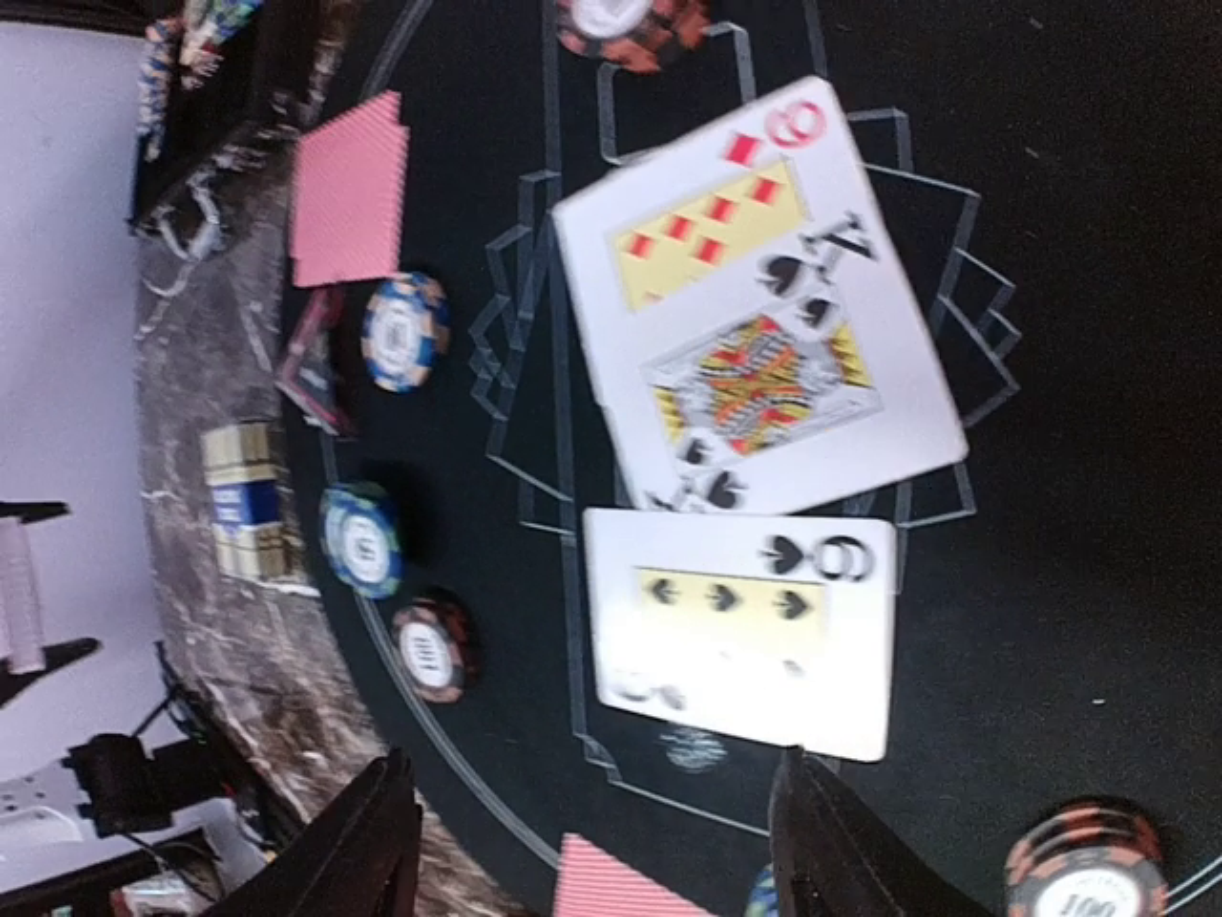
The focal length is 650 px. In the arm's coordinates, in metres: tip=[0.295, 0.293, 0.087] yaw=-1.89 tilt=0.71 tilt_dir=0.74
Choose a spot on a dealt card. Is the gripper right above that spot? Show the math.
Dealt card: at (739, 625)
Spot straight below the gripper: (787, 634)
Gap right in the picture ~ -0.014 m
Gap up in the picture ~ 0.000 m
Picture right, in the arm's axes = (cos(yaw), sin(yaw)) = (cos(-1.89), sin(-1.89)) = (-0.314, -0.949)
Picture up, in the arm's axes = (-sin(yaw), cos(yaw)) = (0.949, -0.314)
Move = gap right * picture right + gap up * picture up = -0.014 * (-0.314, -0.949) + 0.000 * (0.949, -0.314) = (0.004, 0.013) m
Goal = tip + move = (0.295, 0.293) + (0.004, 0.013) = (0.299, 0.306) m
Distance to move = sqrt(0.004**2 + 0.013**2) = 0.014 m
Lined up (within 0.02 m)? 0.014 < 0.02, so yes
